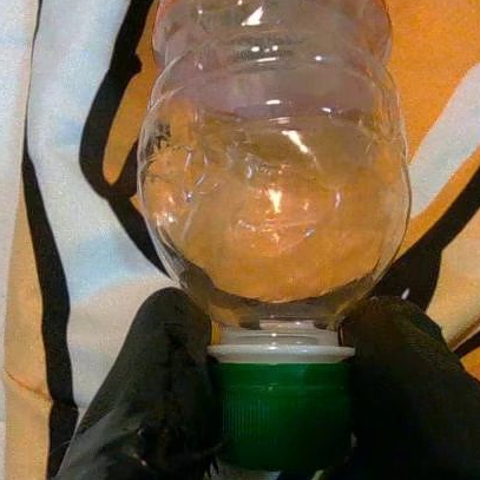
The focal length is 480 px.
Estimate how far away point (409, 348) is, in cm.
7.6
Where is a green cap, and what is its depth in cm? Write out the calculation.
Location: (285, 412)
Edges: (222, 417), (350, 416)
Size in the image = sqrt((350 - 222)^2 + (417 - 416)^2) = 128 px
Real size: about 2.2 cm
Depth = focal length * real size / size in the image = 480 * 2.2 / 128 = 8.2 cm
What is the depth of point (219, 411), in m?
0.08
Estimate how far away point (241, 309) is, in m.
0.09
